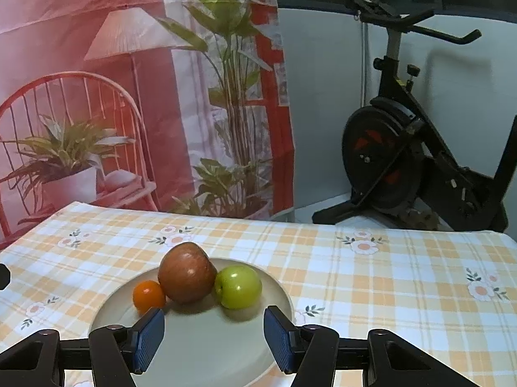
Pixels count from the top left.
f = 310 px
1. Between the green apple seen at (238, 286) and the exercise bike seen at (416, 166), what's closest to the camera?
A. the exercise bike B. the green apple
B
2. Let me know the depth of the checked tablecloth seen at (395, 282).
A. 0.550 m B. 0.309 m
B
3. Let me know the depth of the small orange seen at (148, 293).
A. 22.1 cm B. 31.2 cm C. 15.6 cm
B
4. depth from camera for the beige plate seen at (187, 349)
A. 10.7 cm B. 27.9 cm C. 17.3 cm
B
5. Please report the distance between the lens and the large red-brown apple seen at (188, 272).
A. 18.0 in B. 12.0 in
B
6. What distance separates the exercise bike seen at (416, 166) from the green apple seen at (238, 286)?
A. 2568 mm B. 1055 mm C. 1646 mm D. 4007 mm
B
